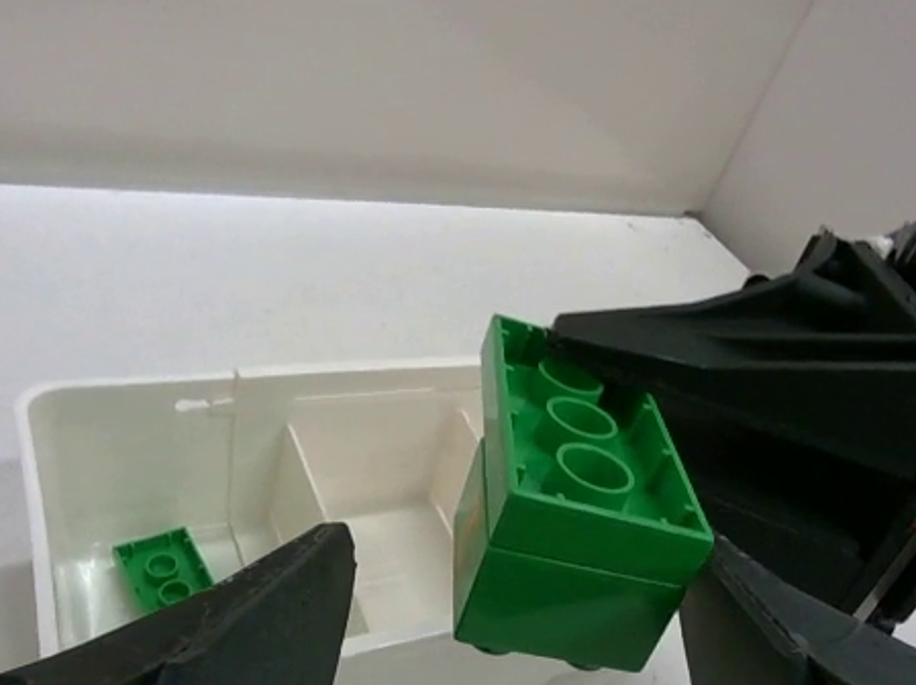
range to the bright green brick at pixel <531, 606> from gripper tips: 0.029 meters
